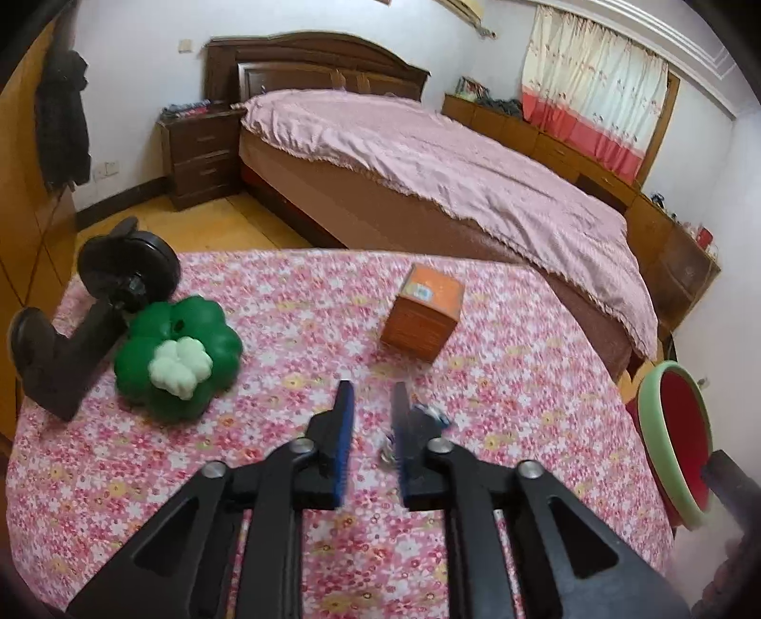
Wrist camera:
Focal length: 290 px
Question: Nudging the floral cloth near [521, 383] so it sits further from the image's vertical centre line means moving it which way, left or right?
Answer: right

Question: Where should a text box go to avoid covering the floral cloth near [521, 383], left or right?
Answer: left

